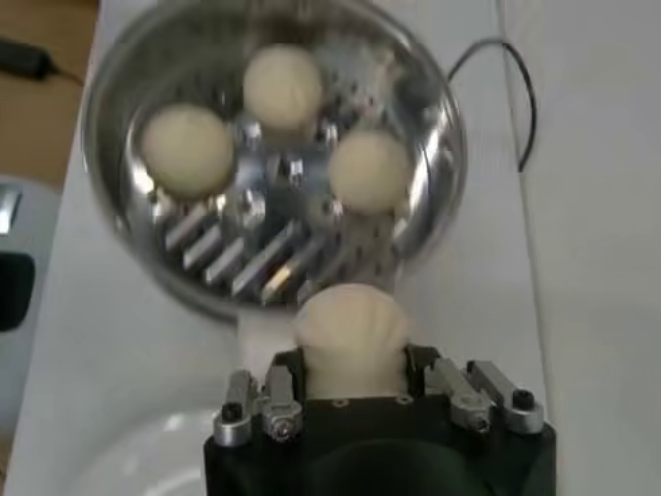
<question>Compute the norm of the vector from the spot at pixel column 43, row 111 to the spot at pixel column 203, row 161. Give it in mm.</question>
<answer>Around 1260 mm</answer>
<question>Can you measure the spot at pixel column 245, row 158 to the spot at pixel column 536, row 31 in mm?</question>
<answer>Around 574 mm</answer>
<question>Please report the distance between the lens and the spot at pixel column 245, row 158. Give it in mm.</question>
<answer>Around 411 mm</answer>
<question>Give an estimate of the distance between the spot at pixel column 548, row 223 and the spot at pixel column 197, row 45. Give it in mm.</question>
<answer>Around 501 mm</answer>
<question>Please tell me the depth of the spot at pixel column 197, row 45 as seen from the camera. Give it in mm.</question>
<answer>Around 421 mm</answer>
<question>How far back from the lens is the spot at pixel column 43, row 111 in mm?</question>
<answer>Around 1324 mm</answer>
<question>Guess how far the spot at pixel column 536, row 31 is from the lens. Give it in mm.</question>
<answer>Around 713 mm</answer>
